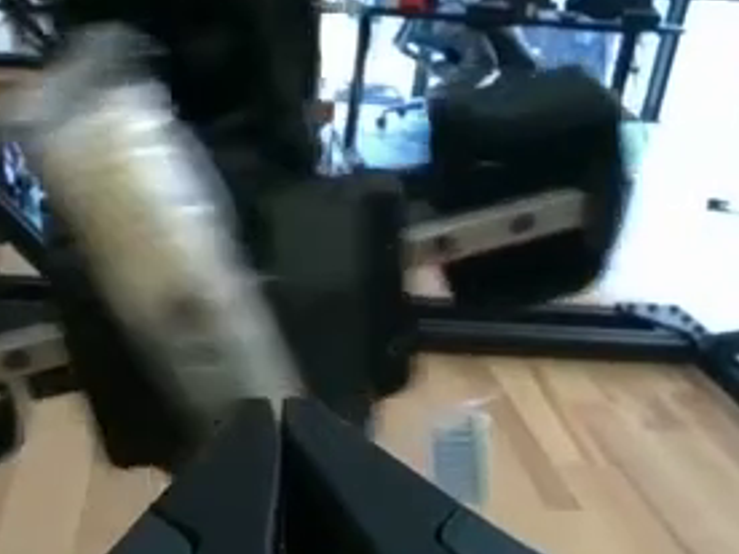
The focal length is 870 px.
closest between the point at (633, 496) and the point at (327, 282):
The point at (327, 282).
farther item, the point at (212, 258) vs the point at (381, 54):
The point at (381, 54).
the point at (341, 215) depth from viewpoint:
7.1 in.
the point at (445, 392) camera depth:
26.6 in.
camera-to-point at (36, 515) distance:
18.3 in.
the point at (341, 215) ↔ the point at (212, 258) distance:
1.6 in.
